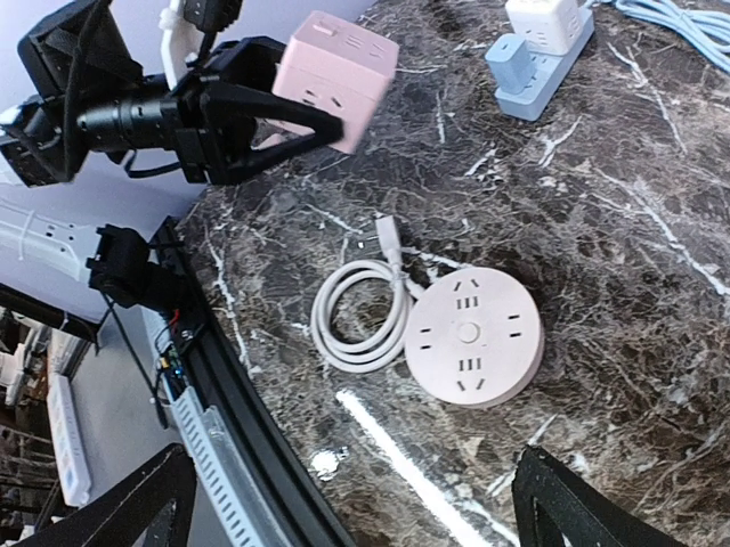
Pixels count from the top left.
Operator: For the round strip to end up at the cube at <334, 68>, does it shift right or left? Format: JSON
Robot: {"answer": "left"}
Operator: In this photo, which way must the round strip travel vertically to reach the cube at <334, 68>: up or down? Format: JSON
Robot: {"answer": "up"}
